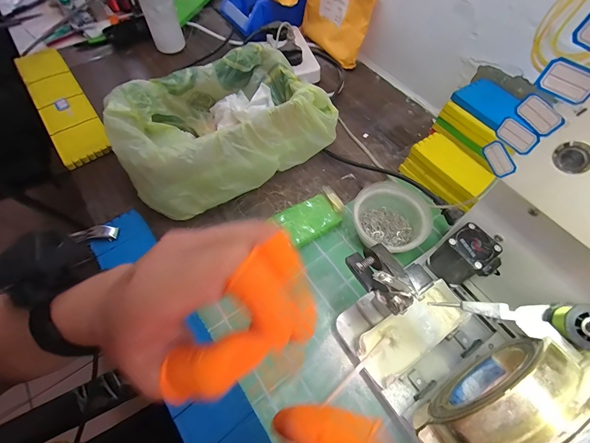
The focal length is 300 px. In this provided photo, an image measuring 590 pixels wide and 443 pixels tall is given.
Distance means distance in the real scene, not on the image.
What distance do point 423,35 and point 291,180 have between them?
33.4 cm

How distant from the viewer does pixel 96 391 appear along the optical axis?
35.6 centimetres

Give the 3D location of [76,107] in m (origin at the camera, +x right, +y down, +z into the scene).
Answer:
(-0.391, -0.203, 0.531)

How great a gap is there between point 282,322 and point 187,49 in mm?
714

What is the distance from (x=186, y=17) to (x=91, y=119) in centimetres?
36.0

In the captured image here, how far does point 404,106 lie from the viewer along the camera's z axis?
1.870 ft

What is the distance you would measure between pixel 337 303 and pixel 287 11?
58.5 centimetres

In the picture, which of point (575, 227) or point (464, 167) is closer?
point (575, 227)

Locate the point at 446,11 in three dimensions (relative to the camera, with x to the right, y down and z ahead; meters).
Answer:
(0.234, -0.324, 0.458)

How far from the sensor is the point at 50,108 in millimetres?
542

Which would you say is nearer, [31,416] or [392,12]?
[31,416]

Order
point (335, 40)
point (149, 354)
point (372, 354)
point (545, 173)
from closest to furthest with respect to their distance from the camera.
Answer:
point (149, 354) < point (545, 173) < point (372, 354) < point (335, 40)

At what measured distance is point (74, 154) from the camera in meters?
0.505

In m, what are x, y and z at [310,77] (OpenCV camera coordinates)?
(0.030, -0.280, 0.580)

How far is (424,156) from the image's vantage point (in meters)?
0.442

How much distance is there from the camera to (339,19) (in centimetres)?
59.9

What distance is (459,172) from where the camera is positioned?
42.8cm

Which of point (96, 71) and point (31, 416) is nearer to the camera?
point (31, 416)

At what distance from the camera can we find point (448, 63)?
0.488 meters

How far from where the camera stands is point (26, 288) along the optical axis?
0.198m

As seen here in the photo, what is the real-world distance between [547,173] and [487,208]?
10.5cm

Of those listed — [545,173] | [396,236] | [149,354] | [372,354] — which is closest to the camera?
[149,354]

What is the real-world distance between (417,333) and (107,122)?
454 mm
